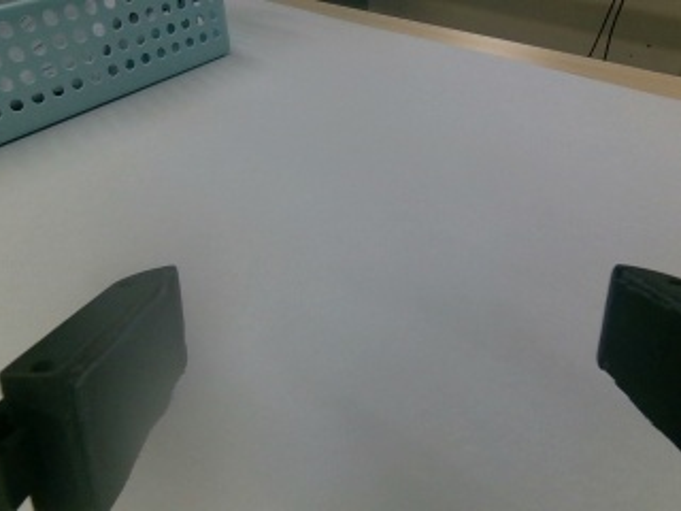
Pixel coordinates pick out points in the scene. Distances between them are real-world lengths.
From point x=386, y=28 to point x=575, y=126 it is 28.7 centimeters.
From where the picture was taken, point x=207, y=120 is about 34.6 centimeters away.
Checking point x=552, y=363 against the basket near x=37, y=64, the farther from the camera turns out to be the basket near x=37, y=64.
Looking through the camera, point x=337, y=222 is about 25.2 centimeters away.
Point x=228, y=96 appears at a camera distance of 37.3 centimeters.
